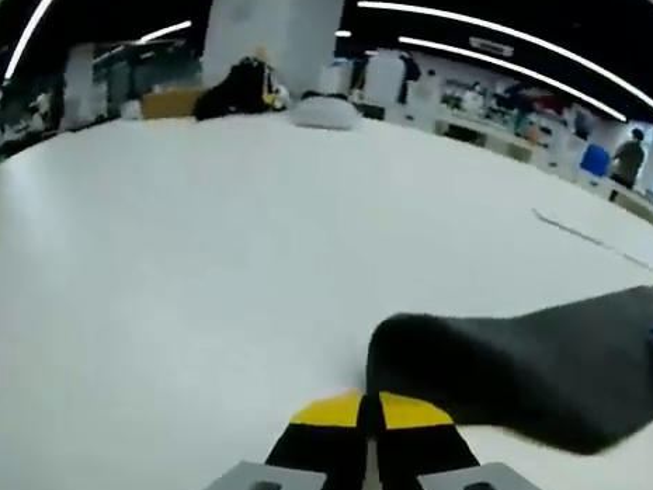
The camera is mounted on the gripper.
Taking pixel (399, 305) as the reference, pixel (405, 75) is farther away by 1.900 m.
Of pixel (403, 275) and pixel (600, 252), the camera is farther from pixel (600, 252).
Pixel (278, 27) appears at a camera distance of 2.302 m.
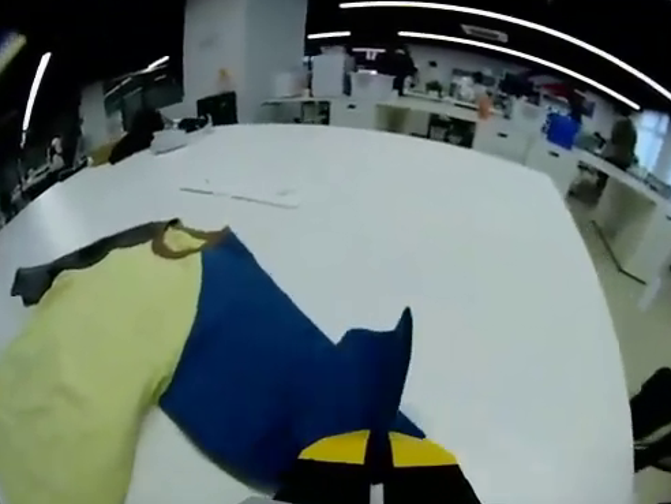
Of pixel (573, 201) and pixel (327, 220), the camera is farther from pixel (573, 201).
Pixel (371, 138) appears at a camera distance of 0.821 m.
